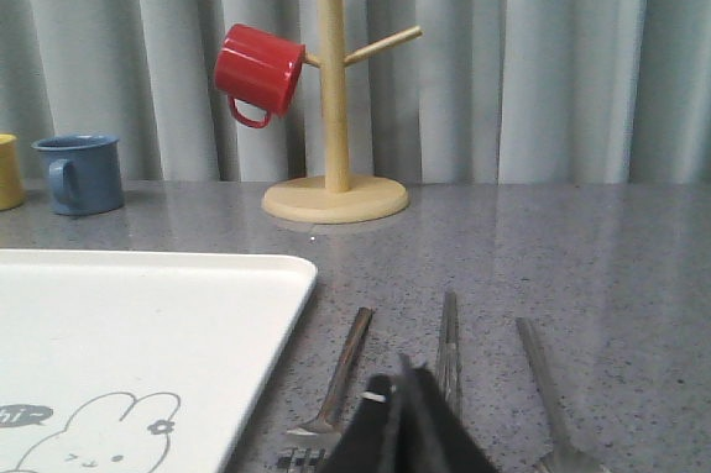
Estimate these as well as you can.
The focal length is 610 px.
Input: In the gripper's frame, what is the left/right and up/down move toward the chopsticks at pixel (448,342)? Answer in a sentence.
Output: Shift 28 mm to the right and 100 mm down.
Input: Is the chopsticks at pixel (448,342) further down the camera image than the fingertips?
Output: No.
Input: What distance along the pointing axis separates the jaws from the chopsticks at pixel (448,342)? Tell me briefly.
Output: Around 211 mm forward.
